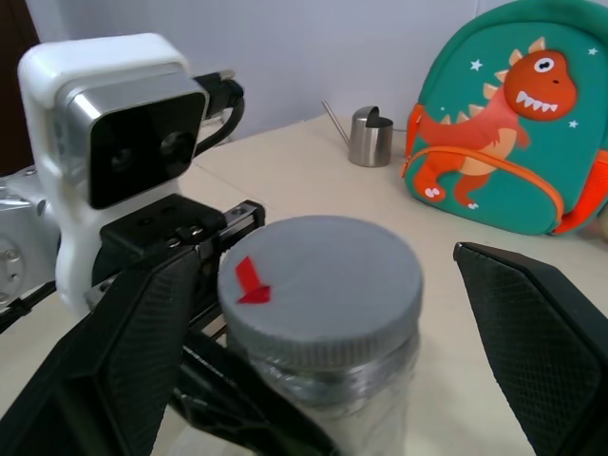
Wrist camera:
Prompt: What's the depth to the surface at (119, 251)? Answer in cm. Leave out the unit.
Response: 13.4

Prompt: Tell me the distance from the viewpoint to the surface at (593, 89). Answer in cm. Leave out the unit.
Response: 39.5

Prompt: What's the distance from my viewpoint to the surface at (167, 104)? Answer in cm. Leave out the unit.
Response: 11.5

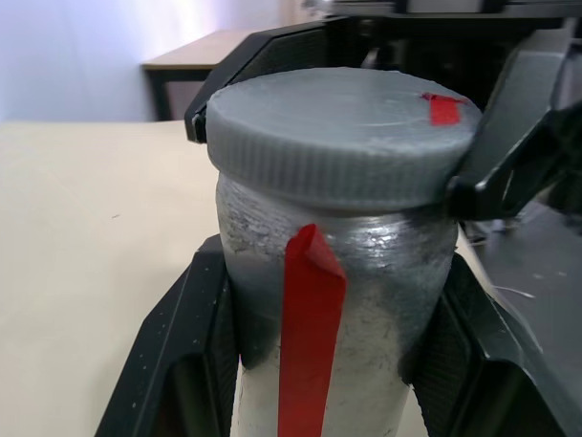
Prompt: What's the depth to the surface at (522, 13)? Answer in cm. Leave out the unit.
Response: 9.6

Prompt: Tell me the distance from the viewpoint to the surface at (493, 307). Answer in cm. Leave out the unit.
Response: 6.4

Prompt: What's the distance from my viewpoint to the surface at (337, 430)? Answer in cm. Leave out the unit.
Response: 7.6

